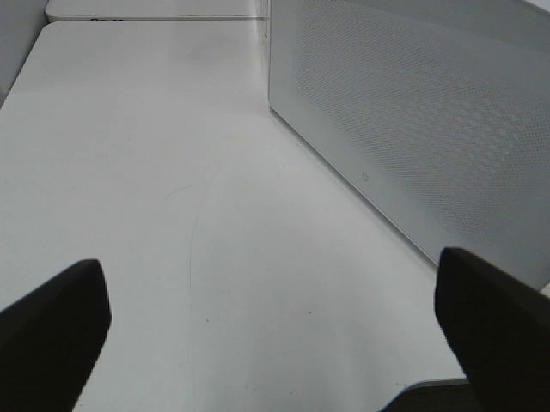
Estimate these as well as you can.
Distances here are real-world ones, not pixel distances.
- d(point (394, 180), point (381, 139)): 1.6 inches
- point (259, 339) distance from lens: 13.3 inches
- straight-line distance point (114, 372) to point (259, 339): 4.4 inches
